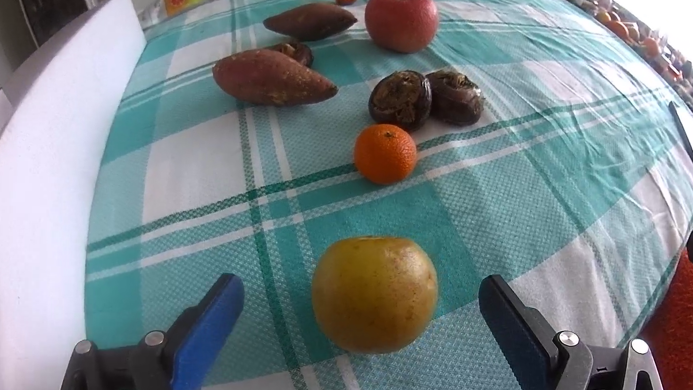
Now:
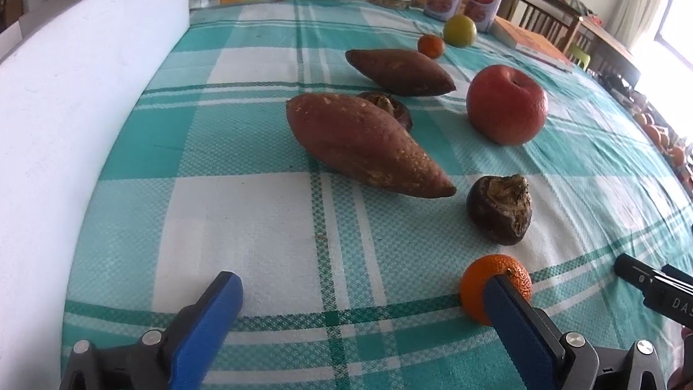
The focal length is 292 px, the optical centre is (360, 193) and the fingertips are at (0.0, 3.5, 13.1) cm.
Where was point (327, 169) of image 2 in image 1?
[249, 105]
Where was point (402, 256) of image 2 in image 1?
[304, 145]
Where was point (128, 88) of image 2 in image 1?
[107, 98]
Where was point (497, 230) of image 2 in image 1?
[393, 113]
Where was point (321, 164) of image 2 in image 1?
[244, 103]
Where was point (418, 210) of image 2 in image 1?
[319, 113]
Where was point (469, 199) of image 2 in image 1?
[370, 97]
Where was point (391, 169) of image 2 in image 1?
[282, 87]
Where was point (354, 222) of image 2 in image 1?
[268, 132]
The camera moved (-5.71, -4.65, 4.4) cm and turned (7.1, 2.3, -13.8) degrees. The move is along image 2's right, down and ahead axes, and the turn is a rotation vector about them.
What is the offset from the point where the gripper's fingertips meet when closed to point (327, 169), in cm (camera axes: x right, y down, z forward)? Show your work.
In image 1: (249, 105)
Lens distortion: too large to triangulate
Depth ≈ 16.2 cm
Right of the camera = (x - centre x) · depth / focal length = (327 - 360) · 16.2 / 292 = -1.8 cm
Down from the camera = (y - centre y) · depth / focal length = (169 - 193) · 16.2 / 292 = -1.3 cm
From the fingertips = (right, down, depth) - fingertips = (-1.8, -1.3, 16.2) - (0.0, 3.5, 13.1) = (-1.8, -4.8, 3.1) cm
Between the fingers? no
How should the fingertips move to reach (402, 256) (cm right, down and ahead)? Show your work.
In image 1: (304, 145)
Lens distortion: small
With the camera's turn undone = (304, 145) rotated by (-7.1, -2.3, 13.8) degrees = (302, 168)
Parallax in x = 302 - 402 = -100 px
Pixels from centre = 302 - 360 = -58 px
Depth = (focal length · move right - pixels from centre · move ahead) / parallax = (292 · (-5.71) - (-58) · 4.4) / (-100) = (-1667.32 - (-255.2)) / (-100) = -1412.12 / (-100) = 14.1 cm
Right of the camera = (x - centre x) · depth / focal length = (402 - 360) · 14.1 / 292 = 2.0 cm
Down from the camera = (y - centre y) · depth / focal length = (256 - 193) · 14.1 / 292 = 3.0 cm
From the fingertips = (right, down, depth) - fingertips = (2.0, 3.0, 14.1) - (0.0, 3.5, 13.1) = (2.0, -0.5, 1.0) cm
Between the fingers? maybe
